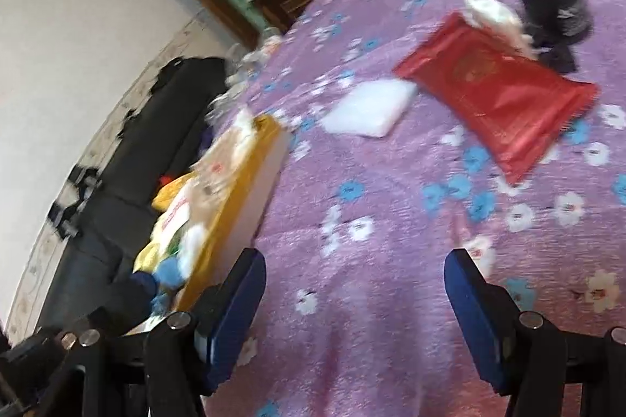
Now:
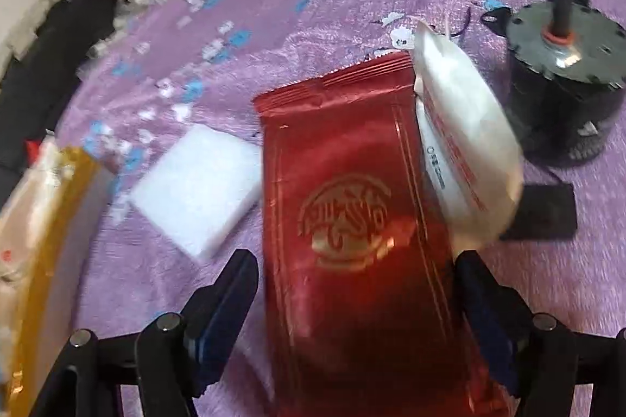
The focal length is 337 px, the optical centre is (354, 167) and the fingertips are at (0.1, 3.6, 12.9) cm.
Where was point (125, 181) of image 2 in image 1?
[302, 136]
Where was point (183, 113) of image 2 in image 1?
[347, 82]
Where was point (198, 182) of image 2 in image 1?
[373, 101]
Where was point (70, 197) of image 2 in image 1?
[263, 142]
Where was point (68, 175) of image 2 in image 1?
[261, 129]
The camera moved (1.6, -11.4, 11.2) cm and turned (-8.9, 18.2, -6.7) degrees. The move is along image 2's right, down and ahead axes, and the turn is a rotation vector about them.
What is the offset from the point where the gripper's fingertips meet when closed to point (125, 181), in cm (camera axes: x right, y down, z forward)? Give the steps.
In image 1: (302, 136)
Lens distortion: noticeable, but triangulation still works here
With the camera's turn undone = (302, 136) rotated by (8.9, -18.2, 6.7) degrees = (187, 62)
Disparity in y = 62 − 181 = -119 px
Pixels from centre = 62 − 167 = -105 px
Depth = (focal length × move down − pixels from centre × move ahead) / disparity = (337 × (-11.4) − (-105) × 11.2) / (-119) = (-3841.8 − (-1176)) / (-119) = -2665.8 / (-119) = 22.4 cm
Right of the camera ≈ -18.4 cm
Down from the camera ≈ 1.2 cm
From the fingertips = (right, down, depth) − fingertips = (-18.4, 1.2, 22.4) − (0.1, 3.6, 12.9) = (-18.5, -2.4, 9.5) cm
Is that point where the fingertips would close? no
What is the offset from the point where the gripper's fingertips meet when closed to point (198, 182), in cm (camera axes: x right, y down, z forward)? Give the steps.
In image 1: (373, 101)
Lens distortion: small
With the camera's turn undone = (373, 101) rotated by (8.9, -18.2, 6.7) degrees = (274, 38)
Disparity in y = 38 − 182 = -144 px
Pixels from centre = 38 − 167 = -129 px
Depth = (focal length × move down − pixels from centre × move ahead) / disparity = (337 × (-11.4) − (-129) × 11.2) / (-144) = (-3841.8 − (-1444.8)) / (-144) = -2397 / (-144) = 16.6 cm
Right of the camera ≈ -8.3 cm
Down from the camera ≈ 0.8 cm
From the fingertips = (right, down, depth) − fingertips = (-8.3, 0.8, 16.6) − (0.1, 3.6, 12.9) = (-8.4, -2.8, 3.7) cm
Is that point where the fingertips would close? no
